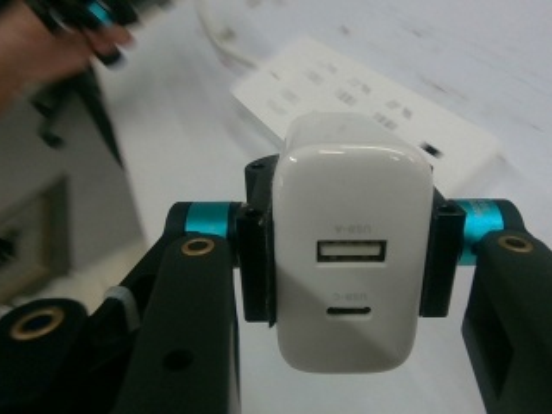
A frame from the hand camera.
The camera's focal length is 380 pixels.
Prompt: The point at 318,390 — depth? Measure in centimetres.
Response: 20.5 cm

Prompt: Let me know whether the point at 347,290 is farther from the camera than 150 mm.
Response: nope

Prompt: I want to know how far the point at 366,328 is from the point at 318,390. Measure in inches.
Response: 5.3 in

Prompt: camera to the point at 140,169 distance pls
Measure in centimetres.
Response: 38.2 cm

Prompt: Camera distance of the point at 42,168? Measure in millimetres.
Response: 2018 mm

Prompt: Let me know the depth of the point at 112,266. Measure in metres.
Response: 1.392 m

